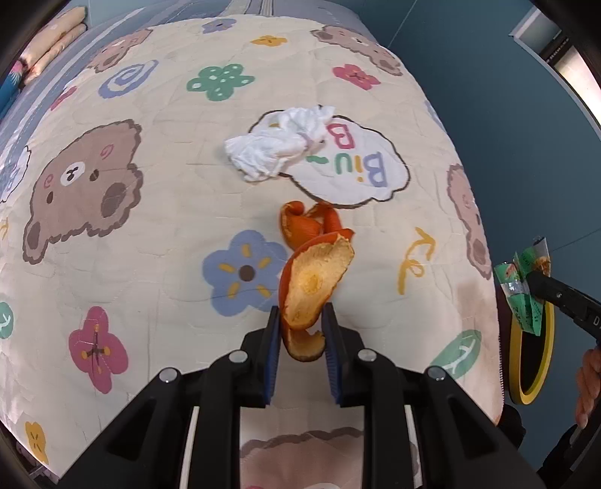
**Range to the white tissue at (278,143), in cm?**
Depth: 21.1 centimeters.

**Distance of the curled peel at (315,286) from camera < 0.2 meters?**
Yes.

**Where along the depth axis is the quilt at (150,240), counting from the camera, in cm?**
Maybe 18.7 centimeters.

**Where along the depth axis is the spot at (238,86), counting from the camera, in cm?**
Its depth is about 24.9 centimeters.

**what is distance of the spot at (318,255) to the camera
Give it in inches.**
It's roughly 4.6 inches from the lens.

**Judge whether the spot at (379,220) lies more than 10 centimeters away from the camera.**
Yes.

